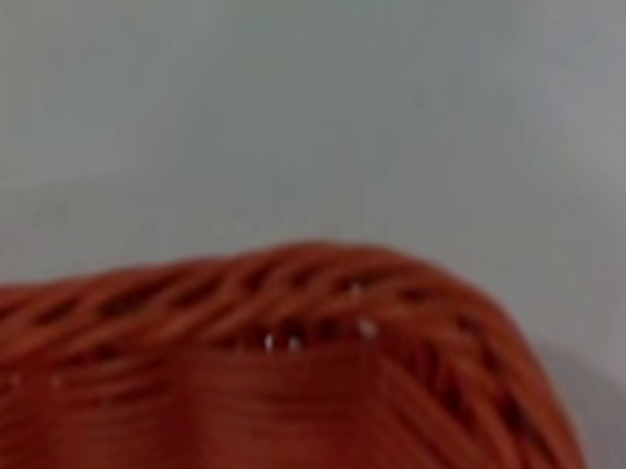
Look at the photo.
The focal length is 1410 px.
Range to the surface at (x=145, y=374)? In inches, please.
10.0 in, roughly.
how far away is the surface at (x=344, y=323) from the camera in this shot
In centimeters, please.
Somewhere near 24.9 cm.
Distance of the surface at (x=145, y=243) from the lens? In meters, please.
0.354 m, roughly.
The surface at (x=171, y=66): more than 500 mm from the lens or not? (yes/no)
No.
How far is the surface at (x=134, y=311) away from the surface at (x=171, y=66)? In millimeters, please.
Straight line: 138 mm.
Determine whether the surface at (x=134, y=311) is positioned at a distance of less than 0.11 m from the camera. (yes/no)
No.
